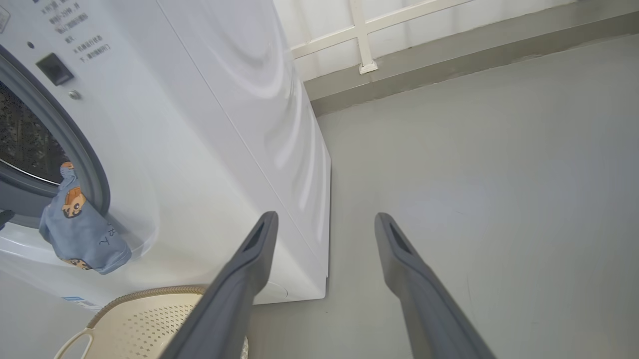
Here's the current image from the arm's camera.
### If you measured from the camera, would the spot at pixel (412, 94) or the spot at pixel (584, 218) be closer?
[a] the spot at pixel (412, 94)
[b] the spot at pixel (584, 218)
b

### If you measured from the camera, would the spot at pixel (334, 28) or the spot at pixel (424, 161) be closer?
[a] the spot at pixel (424, 161)
[b] the spot at pixel (334, 28)
a

### If you measured from the camera, would the spot at pixel (422, 166) or the spot at pixel (579, 38) be closer?
[a] the spot at pixel (422, 166)
[b] the spot at pixel (579, 38)
a

### depth of the spot at pixel (279, 158)
[a] 353 mm
[b] 513 mm
a

